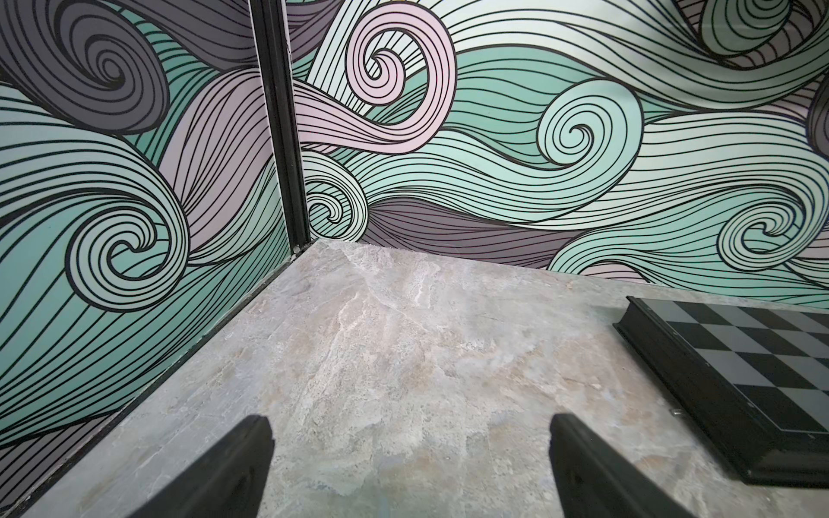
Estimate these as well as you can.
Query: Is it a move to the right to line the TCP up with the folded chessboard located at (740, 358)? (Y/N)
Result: Y
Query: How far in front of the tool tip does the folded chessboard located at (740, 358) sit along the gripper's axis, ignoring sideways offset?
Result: Still 5.4 in.
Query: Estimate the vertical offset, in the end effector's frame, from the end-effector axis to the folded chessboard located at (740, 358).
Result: You'd move 4.1 in down.
